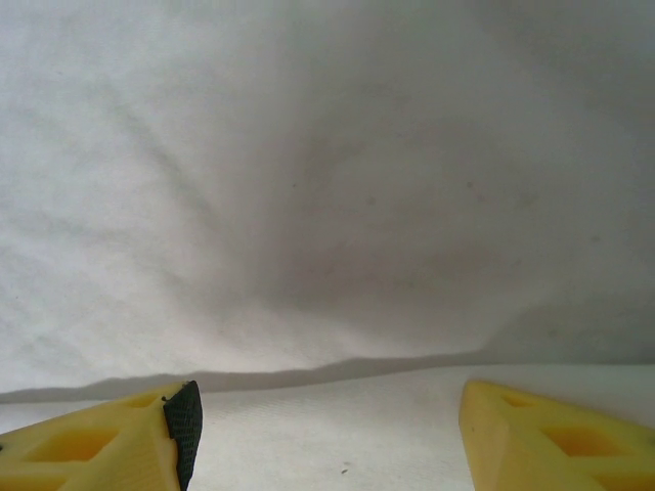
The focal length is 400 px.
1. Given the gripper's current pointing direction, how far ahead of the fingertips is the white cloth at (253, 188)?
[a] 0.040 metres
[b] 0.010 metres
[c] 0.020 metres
a
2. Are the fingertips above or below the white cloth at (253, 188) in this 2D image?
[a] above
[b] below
b
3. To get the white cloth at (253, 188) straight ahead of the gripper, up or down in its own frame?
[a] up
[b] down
a
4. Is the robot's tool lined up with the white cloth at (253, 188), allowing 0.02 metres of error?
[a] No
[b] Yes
a
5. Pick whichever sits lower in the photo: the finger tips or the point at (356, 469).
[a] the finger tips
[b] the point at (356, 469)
b
